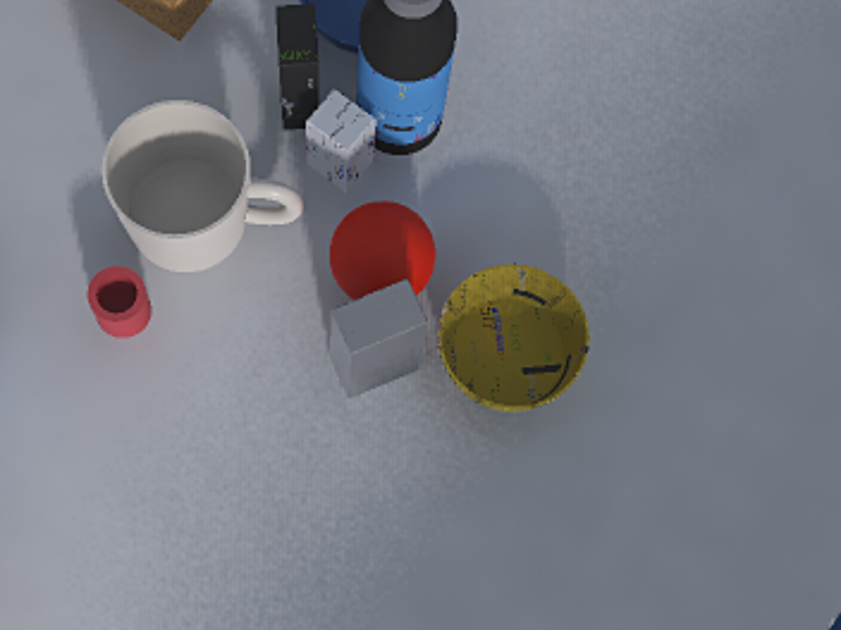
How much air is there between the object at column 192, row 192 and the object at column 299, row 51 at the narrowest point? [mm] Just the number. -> 35
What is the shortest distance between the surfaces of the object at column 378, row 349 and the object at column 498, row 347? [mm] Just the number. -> 9
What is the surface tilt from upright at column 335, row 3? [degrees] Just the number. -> 90
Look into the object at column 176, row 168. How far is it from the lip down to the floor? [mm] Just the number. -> 59
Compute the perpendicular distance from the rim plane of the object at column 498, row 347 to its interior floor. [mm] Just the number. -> 29
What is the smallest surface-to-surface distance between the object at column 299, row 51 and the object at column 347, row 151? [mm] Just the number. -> 8
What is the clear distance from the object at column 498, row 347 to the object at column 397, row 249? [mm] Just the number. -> 15
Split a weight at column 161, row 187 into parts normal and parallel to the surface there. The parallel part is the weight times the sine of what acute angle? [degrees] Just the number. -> 0
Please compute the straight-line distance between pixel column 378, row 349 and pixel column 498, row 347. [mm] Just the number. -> 97
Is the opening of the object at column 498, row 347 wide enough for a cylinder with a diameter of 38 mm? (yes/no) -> yes
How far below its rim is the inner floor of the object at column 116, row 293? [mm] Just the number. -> 22
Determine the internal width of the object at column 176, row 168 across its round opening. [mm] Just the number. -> 72
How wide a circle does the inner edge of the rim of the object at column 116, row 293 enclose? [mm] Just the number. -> 22
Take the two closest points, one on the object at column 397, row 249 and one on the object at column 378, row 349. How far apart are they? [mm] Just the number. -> 6
